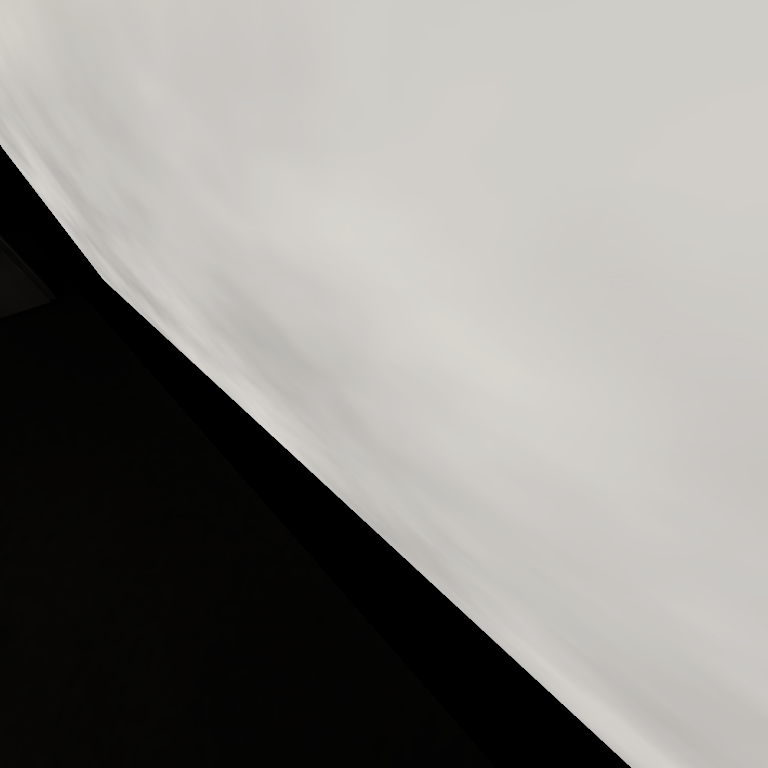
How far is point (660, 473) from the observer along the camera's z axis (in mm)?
282

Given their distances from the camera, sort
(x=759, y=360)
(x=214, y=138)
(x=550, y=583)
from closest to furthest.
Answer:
(x=759, y=360), (x=214, y=138), (x=550, y=583)

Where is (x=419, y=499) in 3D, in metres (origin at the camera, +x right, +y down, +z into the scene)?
(0.093, 0.302, 0.738)

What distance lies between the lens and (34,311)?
8.759 ft

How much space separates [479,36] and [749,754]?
3.249 ft

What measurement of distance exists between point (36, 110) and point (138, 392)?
1.393m

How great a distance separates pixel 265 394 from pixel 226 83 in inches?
39.21

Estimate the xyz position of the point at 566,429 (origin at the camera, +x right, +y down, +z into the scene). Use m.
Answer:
(0.210, 0.052, 0.325)

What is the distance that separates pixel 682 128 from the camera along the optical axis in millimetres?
162

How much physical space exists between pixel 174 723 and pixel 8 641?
0.726 m

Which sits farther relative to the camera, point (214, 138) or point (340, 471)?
point (340, 471)

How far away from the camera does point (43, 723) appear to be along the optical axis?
2.863 feet

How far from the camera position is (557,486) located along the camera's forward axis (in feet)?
1.265

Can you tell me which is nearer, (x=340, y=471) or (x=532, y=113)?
(x=532, y=113)

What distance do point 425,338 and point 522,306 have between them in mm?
138

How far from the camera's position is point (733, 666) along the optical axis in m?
0.361

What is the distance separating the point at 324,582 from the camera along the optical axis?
3.627ft

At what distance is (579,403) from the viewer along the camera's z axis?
0.297 meters

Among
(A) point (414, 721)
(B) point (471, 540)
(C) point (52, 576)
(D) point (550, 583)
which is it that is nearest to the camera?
(D) point (550, 583)

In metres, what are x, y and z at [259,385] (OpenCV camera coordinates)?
(-0.524, 0.006, 1.189)

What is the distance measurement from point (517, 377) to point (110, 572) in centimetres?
170.0

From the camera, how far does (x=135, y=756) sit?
82.3 cm

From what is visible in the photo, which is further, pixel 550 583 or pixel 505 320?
pixel 550 583
